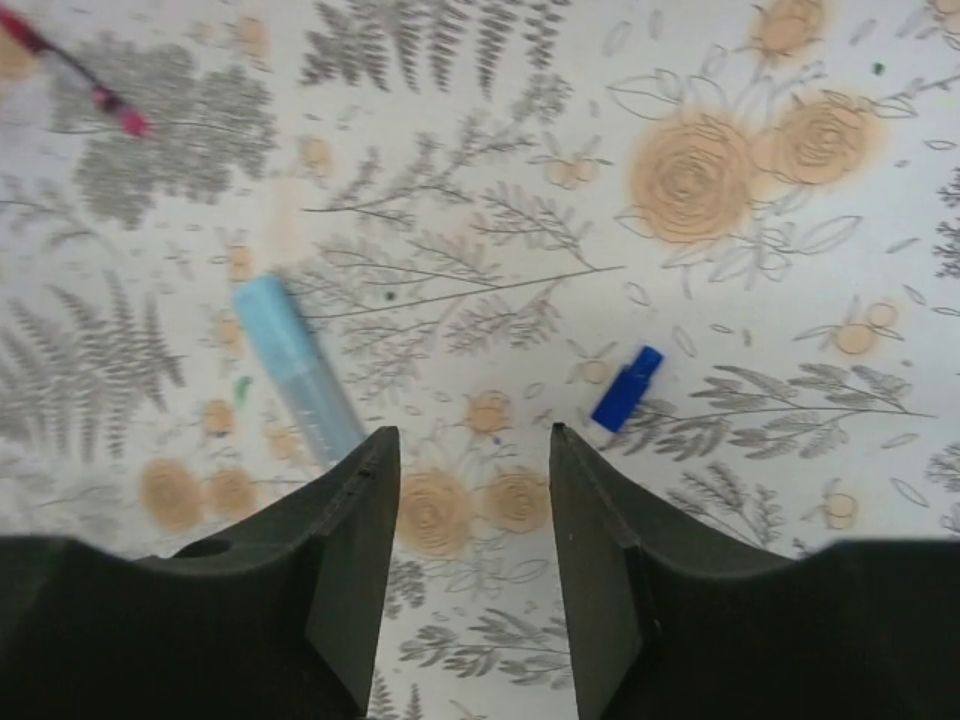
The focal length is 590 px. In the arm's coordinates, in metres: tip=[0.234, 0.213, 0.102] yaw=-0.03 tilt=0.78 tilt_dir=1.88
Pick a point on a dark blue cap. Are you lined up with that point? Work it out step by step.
Dark blue cap: at (627, 389)
Spot straight below the gripper: (549, 383)
Error right in the image ≈ 0.031 m
Error up in the image ≈ 0.002 m
Image right, in the arm's axes = (cos(yaw), sin(yaw)) = (cos(-0.03), sin(-0.03)) = (1.000, -0.030)
Image up, in the arm's axes = (-sin(yaw), cos(yaw)) = (0.030, 1.000)
Move = error right · image right + error up · image up = 0.031 · (1.000, -0.030) + 0.002 · (0.030, 1.000) = (0.031, 0.001) m
Goal = tip + move = (0.234, 0.213) + (0.031, 0.001) = (0.265, 0.214) m
Distance to move = √(0.031² + 0.001²) = 0.031 m
Lined up (within 0.02 m)? 0.031 ≥ 0.02, so no
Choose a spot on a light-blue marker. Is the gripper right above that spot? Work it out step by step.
Light-blue marker: at (294, 360)
Spot straight below the gripper: (549, 383)
Error right in the image ≈ -0.105 m
Error up in the image ≈ 0.007 m
Image right, in the arm's axes = (cos(yaw), sin(yaw)) = (cos(-0.03), sin(-0.03)) = (1.000, -0.030)
Image up, in the arm's axes = (-sin(yaw), cos(yaw)) = (0.030, 1.000)
Move = error right · image right + error up · image up = -0.105 · (1.000, -0.030) + 0.007 · (0.030, 1.000) = (-0.105, 0.010) m
Goal = tip + move = (0.234, 0.213) + (-0.105, 0.010) = (0.129, 0.223) m
Distance to move = √((-0.105)² + 0.010²) = 0.105 m
Lined up (within 0.02 m)? 0.105 ≥ 0.02, so no
